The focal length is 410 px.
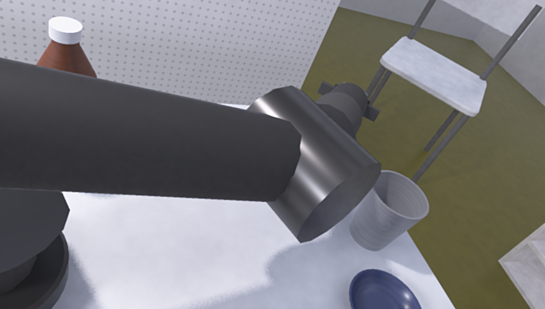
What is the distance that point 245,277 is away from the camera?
19.67 inches

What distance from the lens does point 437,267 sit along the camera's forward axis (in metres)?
1.554

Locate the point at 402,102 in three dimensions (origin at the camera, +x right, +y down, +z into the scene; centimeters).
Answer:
(79.3, -32.1, 247.9)

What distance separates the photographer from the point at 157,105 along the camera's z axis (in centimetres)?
28.1

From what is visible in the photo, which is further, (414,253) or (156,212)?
(414,253)

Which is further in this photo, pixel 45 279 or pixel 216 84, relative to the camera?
pixel 216 84

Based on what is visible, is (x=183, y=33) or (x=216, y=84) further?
(x=216, y=84)

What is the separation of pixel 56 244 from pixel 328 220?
277 mm

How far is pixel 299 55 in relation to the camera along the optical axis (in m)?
0.921

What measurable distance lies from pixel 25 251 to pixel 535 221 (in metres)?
2.280

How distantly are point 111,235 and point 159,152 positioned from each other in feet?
0.839

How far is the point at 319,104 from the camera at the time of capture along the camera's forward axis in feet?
1.448

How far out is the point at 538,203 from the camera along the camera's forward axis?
7.048ft

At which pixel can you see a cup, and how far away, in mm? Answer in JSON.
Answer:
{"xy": [381, 219], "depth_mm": 550}

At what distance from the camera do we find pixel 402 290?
0.546 metres

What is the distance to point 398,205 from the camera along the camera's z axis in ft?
2.014

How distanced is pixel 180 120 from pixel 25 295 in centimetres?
23.8

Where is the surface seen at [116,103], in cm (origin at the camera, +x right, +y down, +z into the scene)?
(-10.1, -3.3, 26.1)
